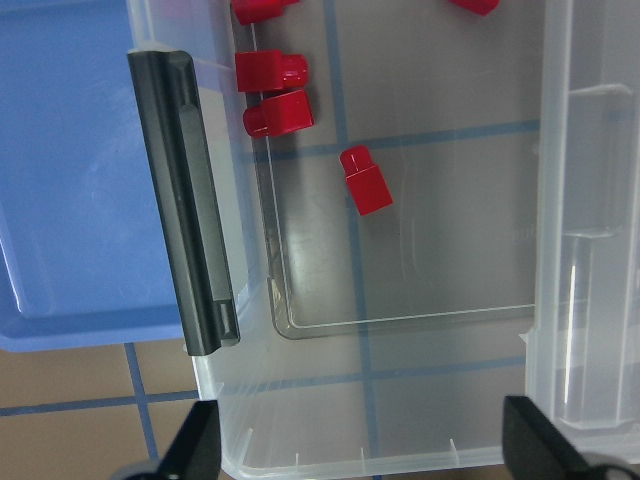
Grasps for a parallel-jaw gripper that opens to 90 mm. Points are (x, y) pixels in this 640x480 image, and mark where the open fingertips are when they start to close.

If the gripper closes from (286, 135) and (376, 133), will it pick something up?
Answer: No

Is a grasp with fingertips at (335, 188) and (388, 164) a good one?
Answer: Yes

